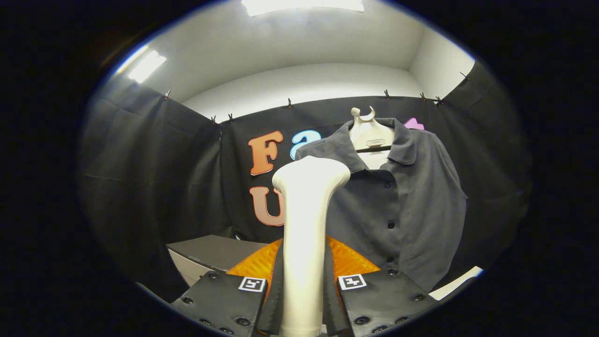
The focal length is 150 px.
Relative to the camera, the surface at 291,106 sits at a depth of 115 centimeters.
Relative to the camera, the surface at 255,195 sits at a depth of 109 centimeters.
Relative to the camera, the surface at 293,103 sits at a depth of 118 centimeters.
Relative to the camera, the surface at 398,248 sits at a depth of 24 centimeters.
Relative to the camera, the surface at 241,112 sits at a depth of 133 centimeters.
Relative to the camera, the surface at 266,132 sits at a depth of 115 centimeters.
